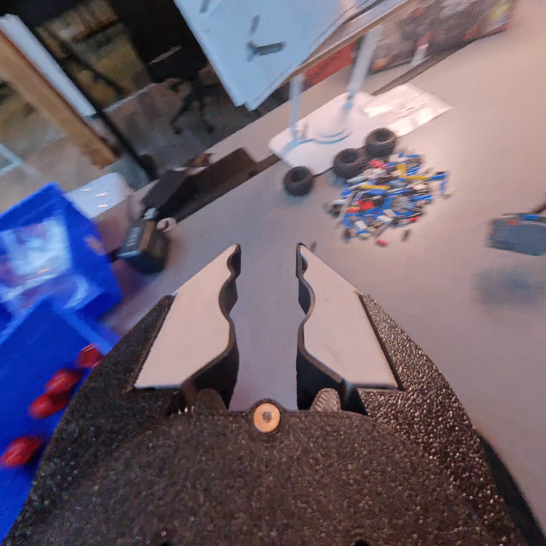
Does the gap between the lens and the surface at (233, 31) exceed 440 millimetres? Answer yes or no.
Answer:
no
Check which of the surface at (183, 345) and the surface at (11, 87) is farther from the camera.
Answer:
the surface at (11, 87)
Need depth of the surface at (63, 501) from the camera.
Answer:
~43 millimetres
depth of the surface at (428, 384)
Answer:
~63 millimetres
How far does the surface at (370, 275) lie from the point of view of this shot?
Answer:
~303 millimetres
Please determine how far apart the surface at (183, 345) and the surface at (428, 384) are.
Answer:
~73 millimetres
